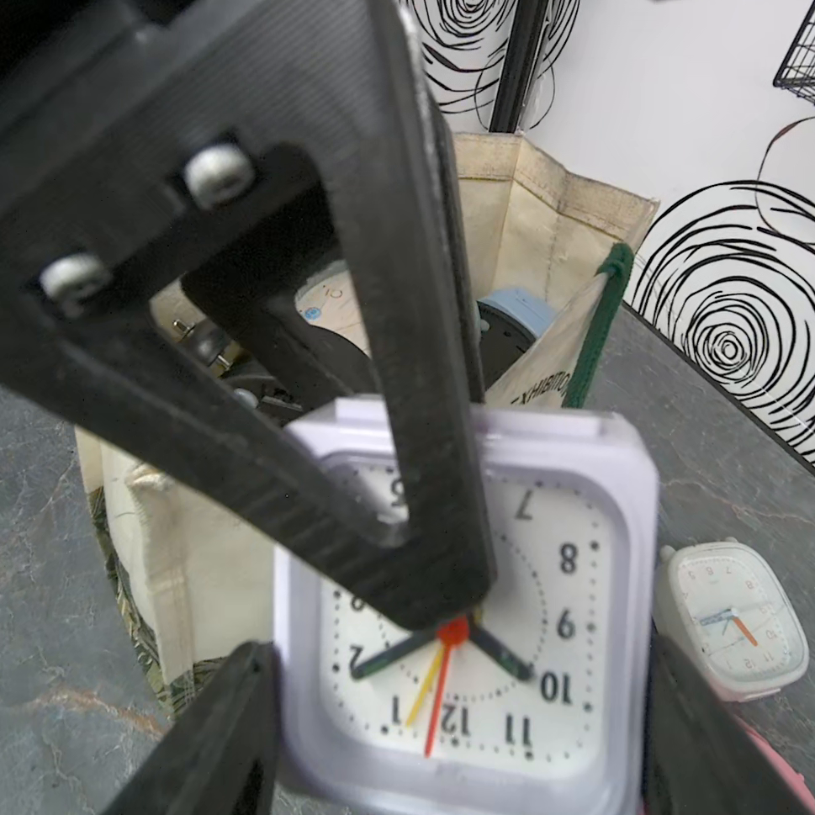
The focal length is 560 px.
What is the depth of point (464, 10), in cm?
72.3
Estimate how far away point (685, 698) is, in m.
0.078
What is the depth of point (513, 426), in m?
0.088
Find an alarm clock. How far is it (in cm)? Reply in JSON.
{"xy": [535, 630], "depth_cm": 8.9}
